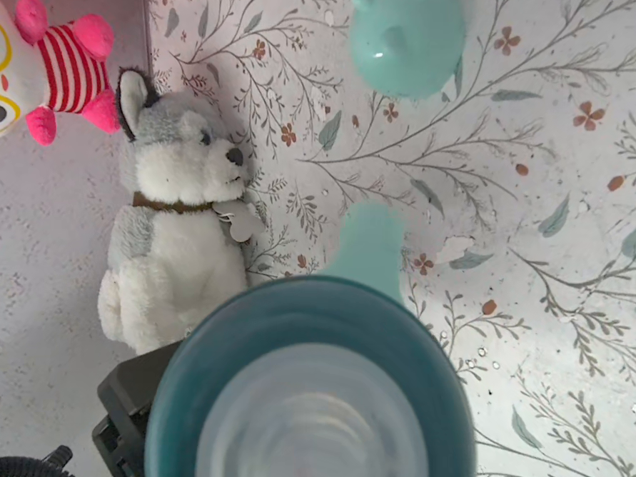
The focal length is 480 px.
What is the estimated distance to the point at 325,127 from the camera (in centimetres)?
39.8

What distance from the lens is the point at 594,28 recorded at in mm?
258

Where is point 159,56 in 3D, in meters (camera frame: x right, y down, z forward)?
(-0.179, -0.189, 0.556)

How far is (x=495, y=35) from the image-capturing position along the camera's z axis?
0.965 feet

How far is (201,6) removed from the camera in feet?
1.600

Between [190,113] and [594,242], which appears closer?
[594,242]

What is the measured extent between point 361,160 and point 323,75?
7.1 cm

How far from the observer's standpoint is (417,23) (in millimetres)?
285

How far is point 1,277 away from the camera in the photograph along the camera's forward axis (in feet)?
1.893

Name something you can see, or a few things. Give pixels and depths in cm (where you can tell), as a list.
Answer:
- dark teal nipple collar (310, 469)
- mint eared dome cap (406, 36): 28.6 cm

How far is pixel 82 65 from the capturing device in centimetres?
51.5

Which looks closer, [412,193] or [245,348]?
[245,348]

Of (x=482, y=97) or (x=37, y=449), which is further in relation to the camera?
(x=37, y=449)

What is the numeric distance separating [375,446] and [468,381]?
273 millimetres

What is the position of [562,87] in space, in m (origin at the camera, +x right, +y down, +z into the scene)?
(0.134, -0.076, 0.272)

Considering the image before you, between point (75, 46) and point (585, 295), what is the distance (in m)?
0.516

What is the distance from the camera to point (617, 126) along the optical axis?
0.839 feet

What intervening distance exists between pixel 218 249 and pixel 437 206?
0.719 feet
